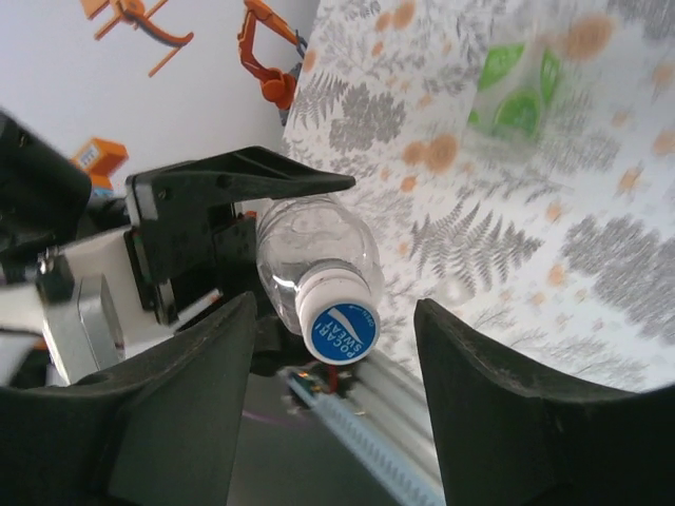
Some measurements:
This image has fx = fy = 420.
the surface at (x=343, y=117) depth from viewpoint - 63 centimeters
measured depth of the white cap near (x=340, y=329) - 15 centimeters
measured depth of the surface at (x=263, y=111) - 80 centimeters
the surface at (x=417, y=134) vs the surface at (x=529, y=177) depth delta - 12 centimeters
